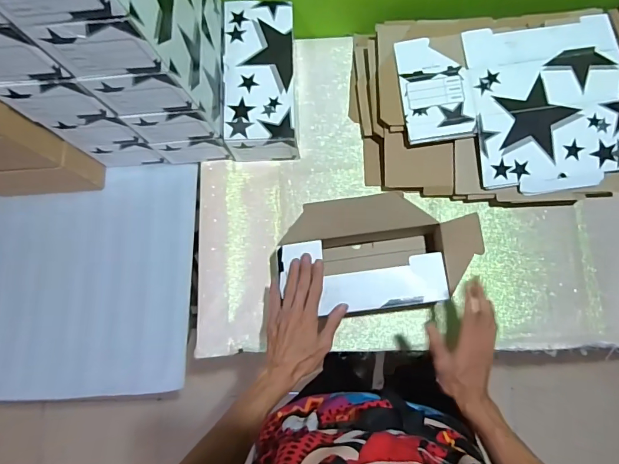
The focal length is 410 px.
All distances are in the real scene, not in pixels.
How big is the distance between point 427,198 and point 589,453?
125.9 centimetres

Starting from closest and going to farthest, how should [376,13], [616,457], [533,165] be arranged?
1. [533,165]
2. [376,13]
3. [616,457]

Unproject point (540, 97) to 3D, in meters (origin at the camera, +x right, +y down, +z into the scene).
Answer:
(0.395, -0.229, 0.676)

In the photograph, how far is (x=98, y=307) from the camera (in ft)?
2.563

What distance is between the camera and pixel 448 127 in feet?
2.262

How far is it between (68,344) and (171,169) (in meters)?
0.373

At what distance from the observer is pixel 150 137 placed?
0.709m

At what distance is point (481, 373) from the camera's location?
0.549 metres

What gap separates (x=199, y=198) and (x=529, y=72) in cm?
63.7

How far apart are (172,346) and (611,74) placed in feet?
2.947

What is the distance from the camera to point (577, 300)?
0.688m

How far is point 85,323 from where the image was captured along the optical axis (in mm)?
779

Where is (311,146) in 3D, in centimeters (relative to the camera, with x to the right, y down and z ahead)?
(0.7, -16.6, 80.5)

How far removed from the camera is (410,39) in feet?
2.439

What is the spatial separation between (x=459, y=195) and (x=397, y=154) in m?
0.134

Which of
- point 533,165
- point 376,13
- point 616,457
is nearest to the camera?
point 533,165

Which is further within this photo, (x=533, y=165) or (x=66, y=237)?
(x=66, y=237)

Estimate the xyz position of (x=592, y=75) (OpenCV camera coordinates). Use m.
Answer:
(0.485, -0.267, 0.671)

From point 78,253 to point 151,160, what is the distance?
0.221 metres

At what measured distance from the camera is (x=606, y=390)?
4.398ft

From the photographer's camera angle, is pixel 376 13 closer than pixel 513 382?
Yes

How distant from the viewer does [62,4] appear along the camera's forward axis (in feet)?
1.401

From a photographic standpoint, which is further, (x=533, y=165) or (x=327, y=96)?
(x=327, y=96)
